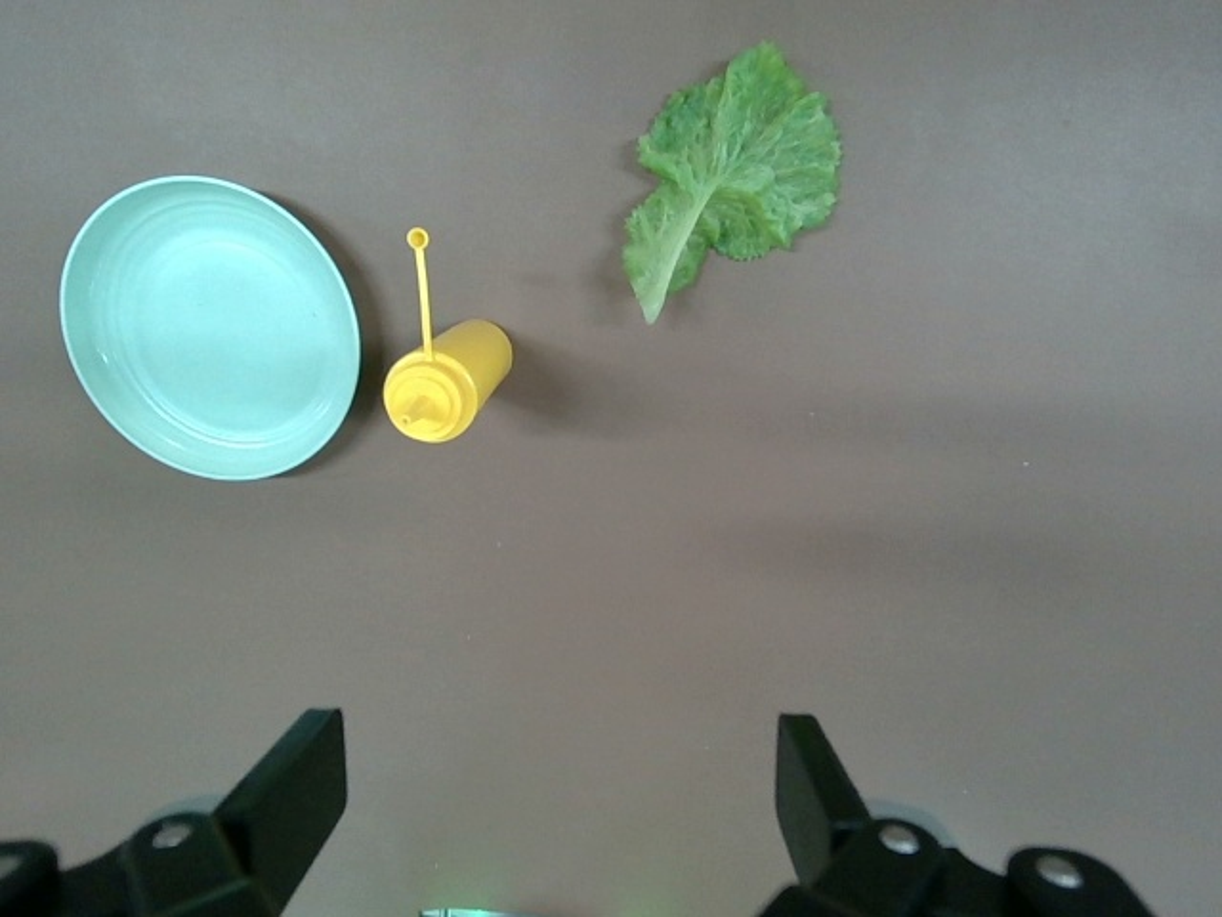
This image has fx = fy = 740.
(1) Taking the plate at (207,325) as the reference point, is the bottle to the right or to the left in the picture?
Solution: right
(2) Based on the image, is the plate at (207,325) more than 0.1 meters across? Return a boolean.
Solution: true
